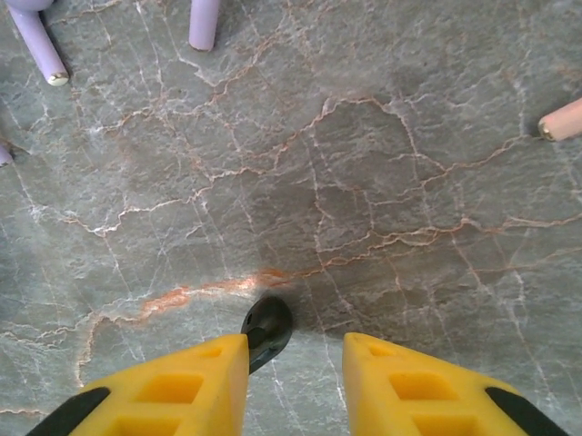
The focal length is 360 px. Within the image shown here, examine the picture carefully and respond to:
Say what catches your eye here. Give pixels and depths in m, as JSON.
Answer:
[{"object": "pink stem", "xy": [561, 121], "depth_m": 0.072}]

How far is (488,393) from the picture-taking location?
61mm

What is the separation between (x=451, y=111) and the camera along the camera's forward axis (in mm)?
81

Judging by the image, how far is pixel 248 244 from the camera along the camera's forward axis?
4.03 inches

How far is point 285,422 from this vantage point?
0.115 m

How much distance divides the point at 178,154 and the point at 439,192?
71mm

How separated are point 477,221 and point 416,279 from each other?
21mm

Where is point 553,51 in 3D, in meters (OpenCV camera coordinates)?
(0.054, -0.034, 0.074)

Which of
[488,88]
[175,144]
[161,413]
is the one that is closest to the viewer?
[161,413]

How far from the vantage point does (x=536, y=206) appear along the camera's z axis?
82 mm

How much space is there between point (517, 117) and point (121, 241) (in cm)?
11.5

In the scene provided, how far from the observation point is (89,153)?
108mm

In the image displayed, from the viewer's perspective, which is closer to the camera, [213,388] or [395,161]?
[213,388]

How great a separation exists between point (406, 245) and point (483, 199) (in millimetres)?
21

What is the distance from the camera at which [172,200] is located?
0.105 metres

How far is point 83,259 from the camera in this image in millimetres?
119

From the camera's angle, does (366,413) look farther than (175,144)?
No

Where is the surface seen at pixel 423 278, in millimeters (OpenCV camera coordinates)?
(34, 17, 92)
